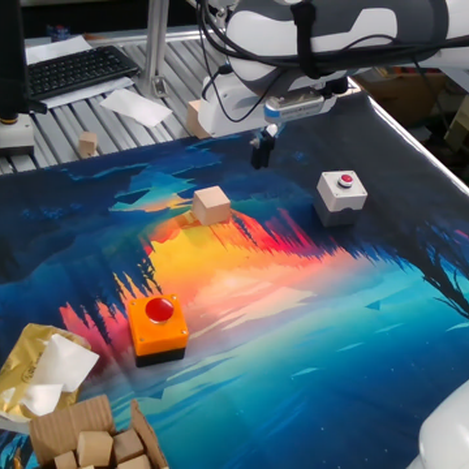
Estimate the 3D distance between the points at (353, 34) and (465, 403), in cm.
32.3
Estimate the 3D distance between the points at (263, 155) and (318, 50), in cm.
35.2
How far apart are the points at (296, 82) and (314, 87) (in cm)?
21.5
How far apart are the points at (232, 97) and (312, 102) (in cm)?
13.3
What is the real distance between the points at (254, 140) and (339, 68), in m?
0.343
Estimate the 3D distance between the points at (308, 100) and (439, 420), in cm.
46.9
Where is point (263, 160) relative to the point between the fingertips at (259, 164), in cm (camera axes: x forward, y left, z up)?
-1.6, -0.7, 0.4
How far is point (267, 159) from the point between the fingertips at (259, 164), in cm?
1.9
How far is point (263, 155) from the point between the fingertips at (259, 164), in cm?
2.7
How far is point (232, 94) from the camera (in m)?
0.723
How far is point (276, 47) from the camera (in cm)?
54.2
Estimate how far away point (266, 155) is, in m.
0.856
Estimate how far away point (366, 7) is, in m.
0.464
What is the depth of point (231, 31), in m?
0.573
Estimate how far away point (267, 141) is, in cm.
83.5
